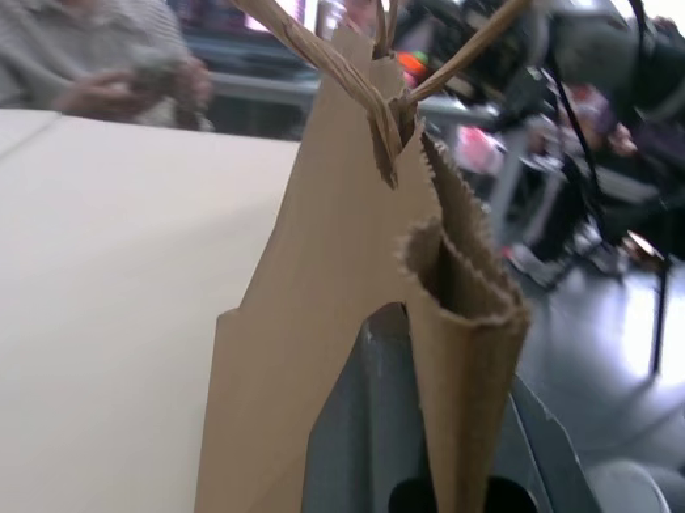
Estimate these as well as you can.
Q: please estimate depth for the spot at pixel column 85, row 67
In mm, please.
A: 1036 mm
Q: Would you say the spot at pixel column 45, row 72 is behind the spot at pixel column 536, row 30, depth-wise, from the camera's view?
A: yes
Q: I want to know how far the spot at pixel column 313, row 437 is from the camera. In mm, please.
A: 63 mm
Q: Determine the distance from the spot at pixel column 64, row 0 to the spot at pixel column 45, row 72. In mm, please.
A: 141 mm
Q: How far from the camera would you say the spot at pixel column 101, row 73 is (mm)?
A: 960 mm
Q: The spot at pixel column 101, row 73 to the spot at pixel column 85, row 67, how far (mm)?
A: 108 mm
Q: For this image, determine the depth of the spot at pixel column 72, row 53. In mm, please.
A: 1013 mm
